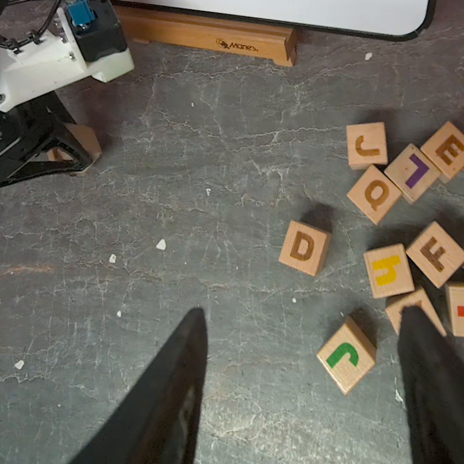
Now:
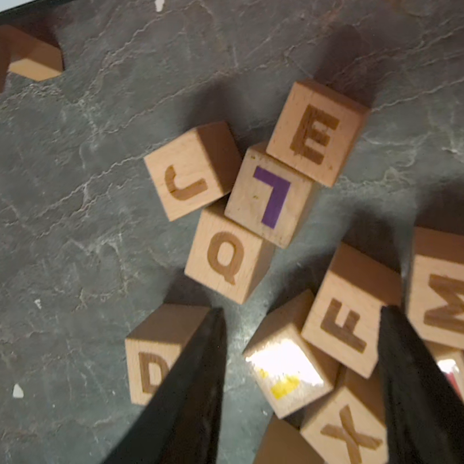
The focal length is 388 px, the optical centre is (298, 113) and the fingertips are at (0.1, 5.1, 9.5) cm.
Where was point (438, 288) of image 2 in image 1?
out of view
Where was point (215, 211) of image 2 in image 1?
[378, 168]
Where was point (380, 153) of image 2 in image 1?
out of view
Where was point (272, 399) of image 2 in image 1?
[375, 284]
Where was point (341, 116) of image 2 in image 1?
out of view
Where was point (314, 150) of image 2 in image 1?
[448, 157]
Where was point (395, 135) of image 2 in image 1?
out of view
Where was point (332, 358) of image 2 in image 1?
[420, 270]
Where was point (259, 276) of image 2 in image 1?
[388, 214]
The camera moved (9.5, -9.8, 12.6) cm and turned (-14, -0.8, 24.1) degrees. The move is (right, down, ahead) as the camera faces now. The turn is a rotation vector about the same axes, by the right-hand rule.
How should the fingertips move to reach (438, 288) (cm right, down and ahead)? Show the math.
Same point in image 1: out of view, so can't triangulate
Depth by eye ≈ 14.0 cm
Right of the camera ≈ 5.1 cm
Down from the camera ≈ 5.9 cm
Offset = (right, down, depth) - fingertips = (5.1, 5.9, 14.0) - (0.1, 5.1, 9.5) = (5.0, 0.8, 4.5) cm
Between the fingers? no
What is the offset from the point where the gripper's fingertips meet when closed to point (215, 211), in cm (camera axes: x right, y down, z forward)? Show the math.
Same point in image 1: (378, 168)
Lens distortion: small
Without the rotation = (378, 168) rotated by (14, 0.8, -24.1) degrees = (380, 36)
Parallax in y = 36 - 211 = -175 px
Pixels from centre = 36 - 113 = -77 px
Depth = (focal length · move down - pixels from centre · move ahead) / parallax = (388 · (-9.8) - (-77) · 12.6) / (-175) = (-3802.4 - (-970.2)) / (-175) = -2832.2 / (-175) = 16.2 cm
Right of the camera ≈ -3.5 cm
Down from the camera ≈ 3.8 cm
Offset = (right, down, depth) - fingertips = (-3.5, 3.8, 16.2) - (0.1, 5.1, 9.5) = (-3.6, -1.3, 6.7) cm
Between the fingers? no
